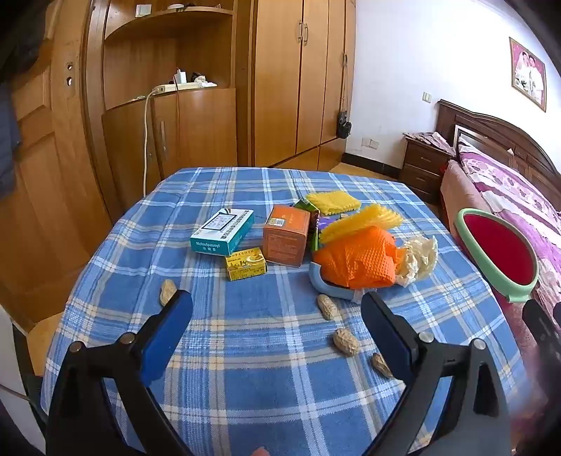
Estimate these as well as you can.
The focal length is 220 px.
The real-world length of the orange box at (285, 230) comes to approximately 2.5 inches.
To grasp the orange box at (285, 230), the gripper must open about 1.7 inches.
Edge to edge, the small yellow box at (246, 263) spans 1.6 inches.
